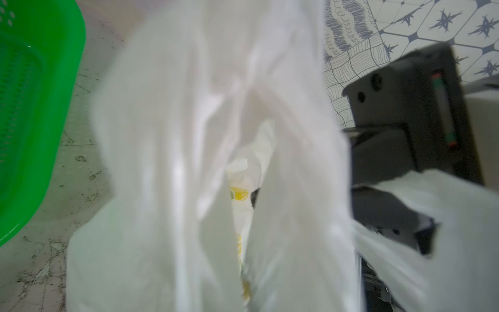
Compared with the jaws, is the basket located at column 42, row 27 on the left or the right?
Left
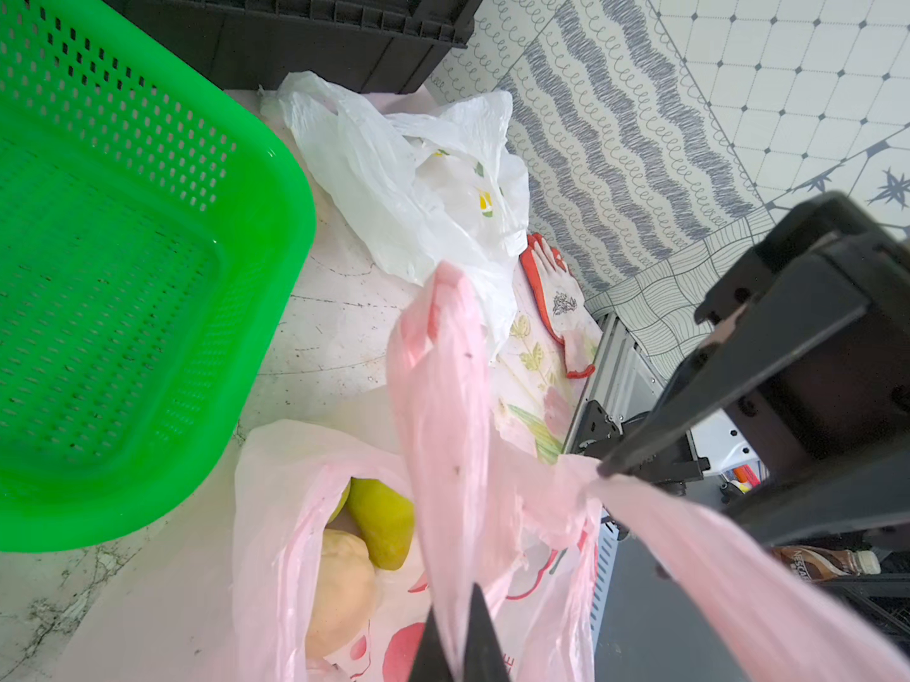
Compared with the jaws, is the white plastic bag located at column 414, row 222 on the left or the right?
Left
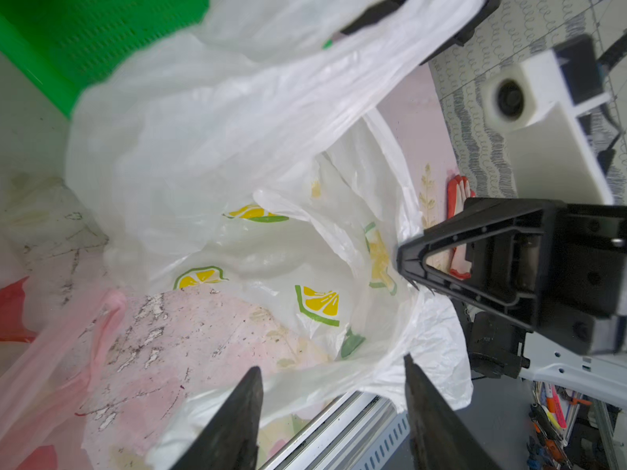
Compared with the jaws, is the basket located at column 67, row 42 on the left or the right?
Left
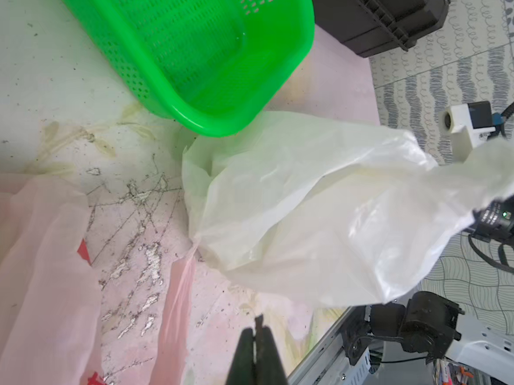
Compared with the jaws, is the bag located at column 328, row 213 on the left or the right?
Right
